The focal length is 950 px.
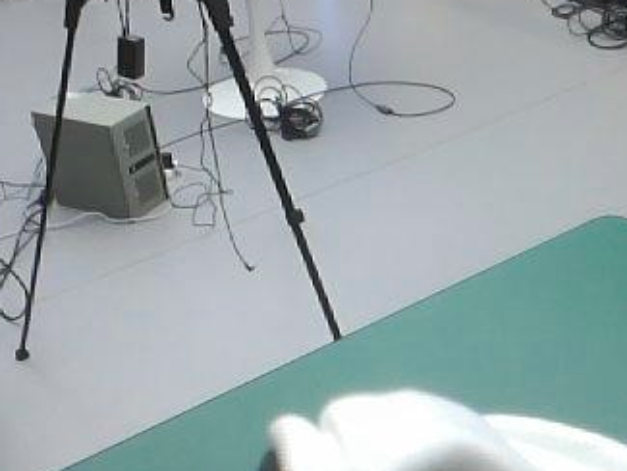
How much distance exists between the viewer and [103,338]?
7.621 feet

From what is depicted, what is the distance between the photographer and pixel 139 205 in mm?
2780

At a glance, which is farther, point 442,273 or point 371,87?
point 371,87

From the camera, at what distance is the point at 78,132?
2701mm

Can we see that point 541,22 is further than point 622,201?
Yes

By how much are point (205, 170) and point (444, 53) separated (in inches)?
41.84

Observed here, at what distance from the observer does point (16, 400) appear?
2.158 m

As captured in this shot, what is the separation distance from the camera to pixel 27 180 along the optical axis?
2.936 metres

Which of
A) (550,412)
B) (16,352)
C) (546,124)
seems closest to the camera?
(550,412)

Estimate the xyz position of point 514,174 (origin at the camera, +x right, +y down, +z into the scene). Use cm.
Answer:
(57.1, -17.3, 271.0)

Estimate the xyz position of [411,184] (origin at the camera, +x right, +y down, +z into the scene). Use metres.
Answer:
(0.282, -0.146, 2.725)

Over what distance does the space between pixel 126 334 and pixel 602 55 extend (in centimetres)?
199.6

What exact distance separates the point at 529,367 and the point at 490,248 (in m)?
1.532

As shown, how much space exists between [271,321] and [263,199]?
603 millimetres

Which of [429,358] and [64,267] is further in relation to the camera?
[64,267]

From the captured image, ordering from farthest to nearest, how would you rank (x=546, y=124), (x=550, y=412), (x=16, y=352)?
1. (x=546, y=124)
2. (x=16, y=352)
3. (x=550, y=412)

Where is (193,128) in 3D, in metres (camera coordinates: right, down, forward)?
(-0.405, -0.363, 3.253)

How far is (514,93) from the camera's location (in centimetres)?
316.6

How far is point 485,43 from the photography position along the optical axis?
139.60 inches

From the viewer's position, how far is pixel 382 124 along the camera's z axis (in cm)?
307.2

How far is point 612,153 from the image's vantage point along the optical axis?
9.034 feet

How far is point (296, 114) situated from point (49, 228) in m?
0.847

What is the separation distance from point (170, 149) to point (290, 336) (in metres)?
1.107
